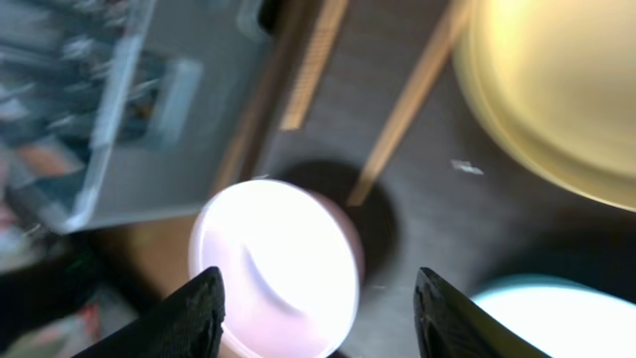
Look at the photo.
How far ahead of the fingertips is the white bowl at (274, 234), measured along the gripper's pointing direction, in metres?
About 0.137 metres along the axis.
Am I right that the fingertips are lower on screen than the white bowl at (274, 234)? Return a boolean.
True.
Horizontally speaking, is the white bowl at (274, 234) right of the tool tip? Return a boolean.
False
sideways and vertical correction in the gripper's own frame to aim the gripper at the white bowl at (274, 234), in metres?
Shift 0.032 metres left and 0.072 metres down.
